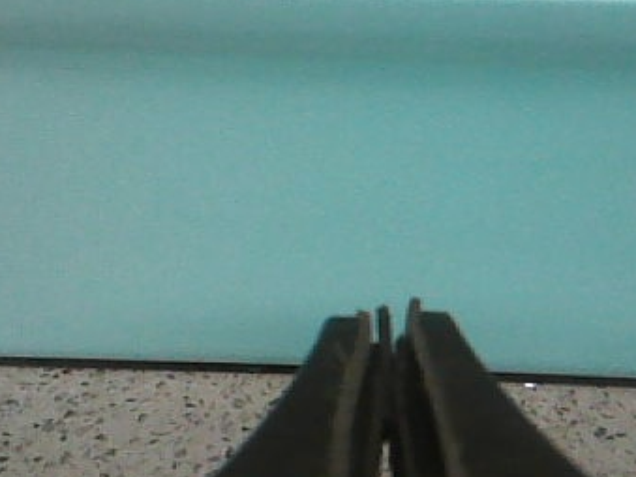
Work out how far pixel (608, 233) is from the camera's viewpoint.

20.5 centimetres

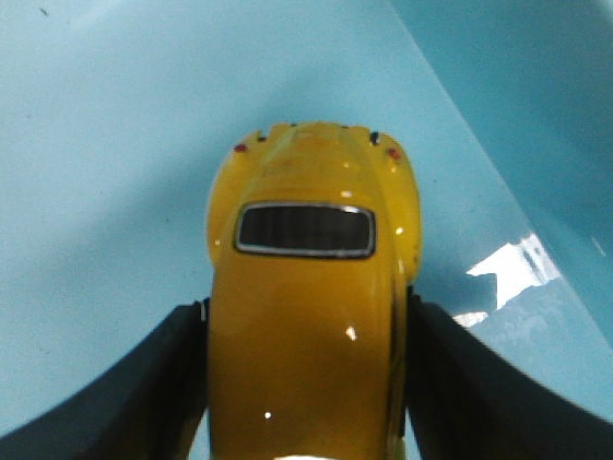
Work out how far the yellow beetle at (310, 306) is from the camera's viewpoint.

10.0 centimetres

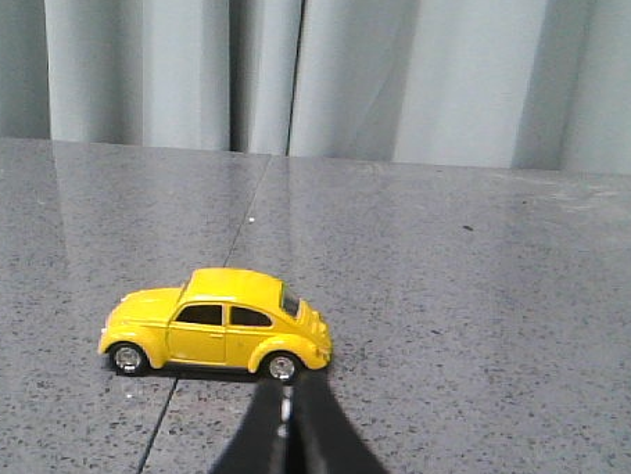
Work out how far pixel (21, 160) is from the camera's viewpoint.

61.7 centimetres

